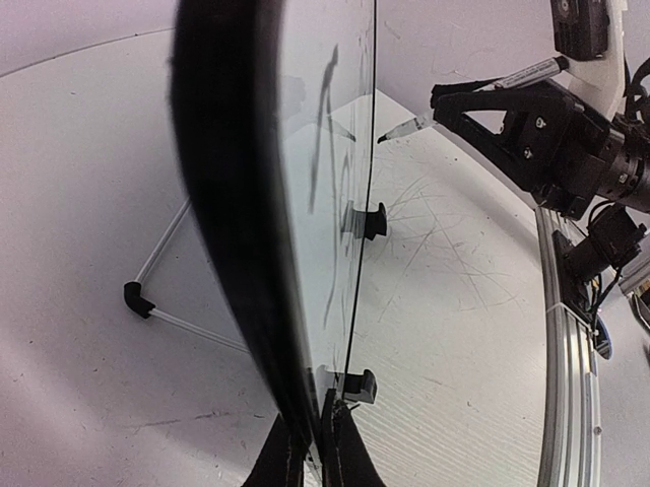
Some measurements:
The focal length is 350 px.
(1) am i left of the marker near (x=544, y=70)
Solution: Yes.
(2) How much does the wrist need to advance for the fingertips to be even with the marker near (x=544, y=70) (centimeters)?
Solution: Roughly 13.2 cm ahead of the tips.
